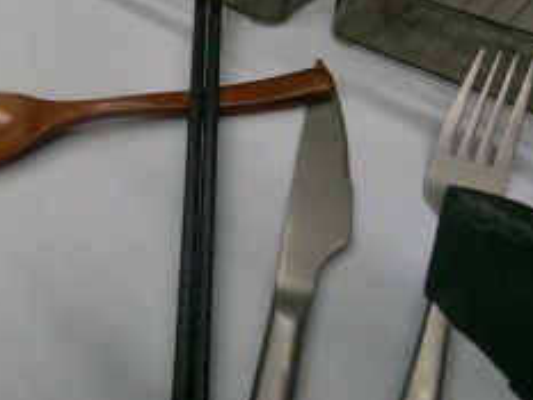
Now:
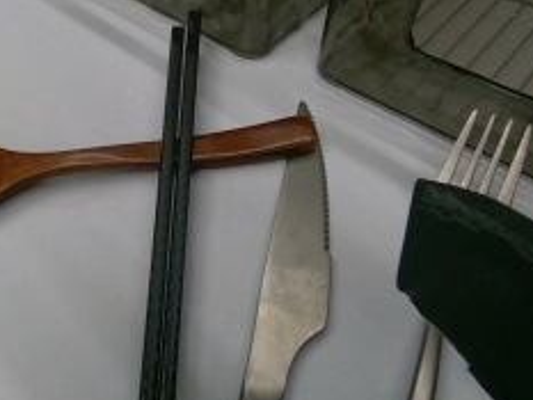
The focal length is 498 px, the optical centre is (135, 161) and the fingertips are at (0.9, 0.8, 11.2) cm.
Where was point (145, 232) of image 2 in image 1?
[176, 171]
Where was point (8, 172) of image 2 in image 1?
[46, 118]
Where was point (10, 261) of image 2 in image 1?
[47, 199]
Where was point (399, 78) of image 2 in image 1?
[411, 34]
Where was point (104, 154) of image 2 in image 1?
[136, 102]
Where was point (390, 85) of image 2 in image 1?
[402, 41]
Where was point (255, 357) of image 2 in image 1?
[284, 266]
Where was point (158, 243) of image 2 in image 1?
[190, 180]
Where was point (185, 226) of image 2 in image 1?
[214, 166]
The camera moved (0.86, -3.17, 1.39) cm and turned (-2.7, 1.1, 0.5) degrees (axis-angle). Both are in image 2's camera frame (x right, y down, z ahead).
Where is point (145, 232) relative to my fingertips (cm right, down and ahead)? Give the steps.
Match in image 1: (176, 171)
Lens distortion: small
With the camera's turn undone = (176, 171) rotated by (2.7, -1.1, -0.5) degrees = (166, 147)
Parallax in y = 147 - 232 = -85 px
Pixels from centre = 147 - 161 = -14 px
Depth = (focal length * move down - pixels from centre * move ahead) / parallax = (498 * (-3.17) - (-14) * 1.39) / (-85) = (-1578.66 - (-19.46)) / (-85) = -1559.2 / (-85) = 18.3 cm
Right of the camera = (x - centre x) * depth / focal length = (145 - 135) * 18.3 / 498 = 0.4 cm
Down from the camera = (y - centre y) * depth / focal length = (232 - 161) * 18.3 / 498 = 2.6 cm
Offset = (right, down, depth) - fingertips = (0.4, 2.6, 18.3) - (0.9, 0.8, 11.2) = (-0.5, 1.8, 7.1) cm
Would closing now pinch that exact spot? no
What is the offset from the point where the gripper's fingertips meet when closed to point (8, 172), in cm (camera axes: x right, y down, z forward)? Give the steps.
Match in image 1: (46, 118)
Lens distortion: small
With the camera's turn undone = (46, 118) rotated by (2.7, -1.1, -0.5) degrees = (35, 95)
Parallax in y = 95 - 172 = -77 px
Pixels from centre = 95 - 161 = -66 px
Depth = (focal length * move down - pixels from centre * move ahead) / parallax = (498 * (-3.17) - (-66) * 1.39) / (-77) = (-1578.66 - (-91.74)) / (-77) = -1486.92 / (-77) = 19.3 cm
Right of the camera = (x - centre x) * depth / focal length = (8 - 135) * 19.3 / 498 = -4.9 cm
Down from the camera = (y - centre y) * depth / focal length = (172 - 161) * 19.3 / 498 = 0.4 cm
Offset = (right, down, depth) - fingertips = (-4.9, 0.4, 19.3) - (0.9, 0.8, 11.2) = (-5.8, -0.4, 8.1) cm
Would closing now pinch that exact spot? no
